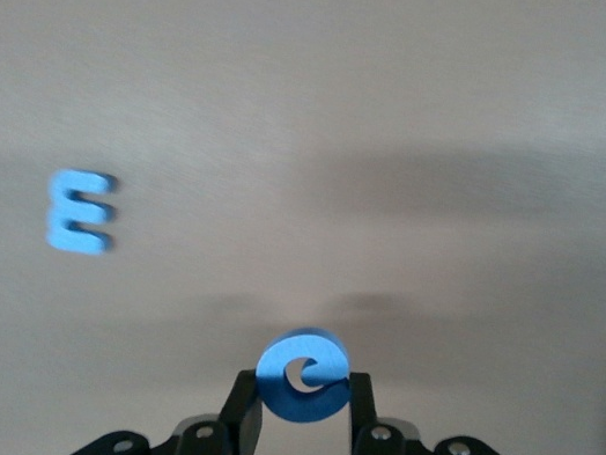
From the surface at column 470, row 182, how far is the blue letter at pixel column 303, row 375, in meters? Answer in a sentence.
The 3D distance between the surface at column 470, row 182 and the blue letter at pixel column 303, row 375 comes to 0.118 meters.

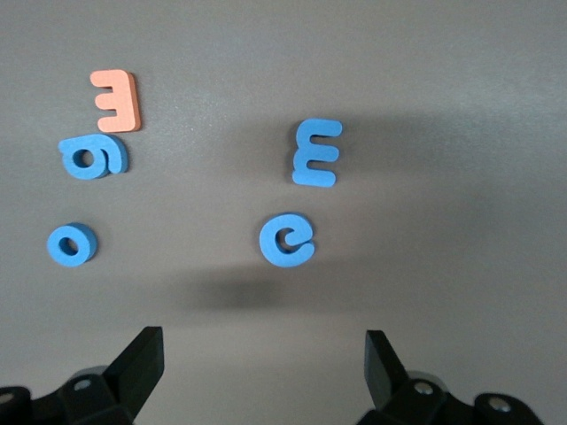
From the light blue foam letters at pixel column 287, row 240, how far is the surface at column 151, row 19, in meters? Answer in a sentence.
The 3D distance between the light blue foam letters at pixel column 287, row 240 and the surface at column 151, row 19 comes to 0.139 meters.

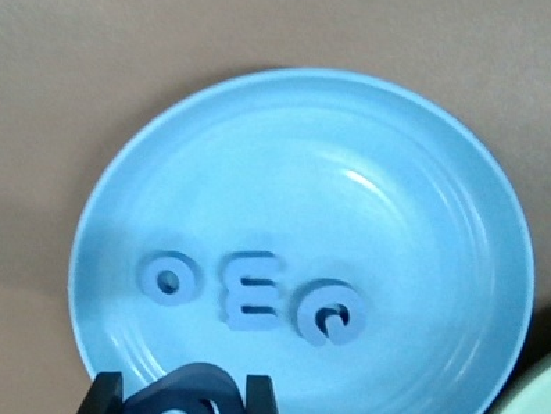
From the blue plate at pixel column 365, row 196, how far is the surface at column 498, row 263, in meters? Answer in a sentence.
The 3D distance between the blue plate at pixel column 365, row 196 and the surface at column 498, row 263 comes to 0.061 meters.

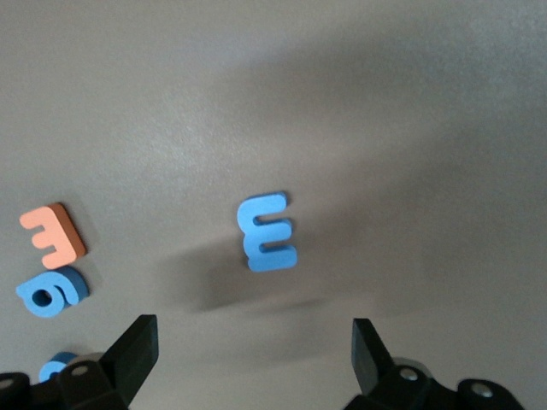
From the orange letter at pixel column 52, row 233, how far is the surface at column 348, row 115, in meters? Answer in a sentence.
The 3D distance between the orange letter at pixel column 52, row 233 and the surface at column 348, row 115 comes to 0.157 meters.

